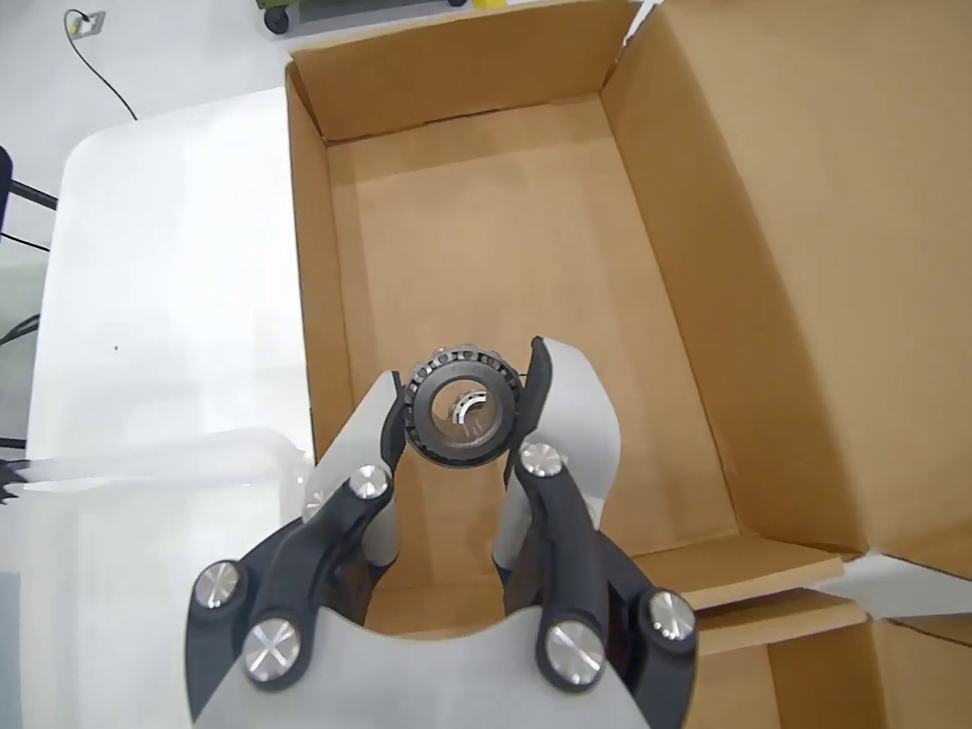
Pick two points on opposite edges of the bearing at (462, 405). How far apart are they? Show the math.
Physical size ~ 3.6 cm
Edge pixels: (461, 348), (465, 468)
Apparent size = sqrt((465 - 461)**2 + (468 - 348)**2) = 120 px
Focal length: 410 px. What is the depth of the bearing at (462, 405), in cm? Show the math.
Depth = focal length * physical size / apparent size = 410 * 3.6 / 120 = 12.3 cm
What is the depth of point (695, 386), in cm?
22.1
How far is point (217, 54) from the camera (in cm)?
107.6
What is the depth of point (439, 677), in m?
0.054
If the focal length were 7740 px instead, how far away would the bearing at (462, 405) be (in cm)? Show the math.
Depth = focal length * physical size / apparent size = 7740 * 3.6 / 120 = 232.2 cm
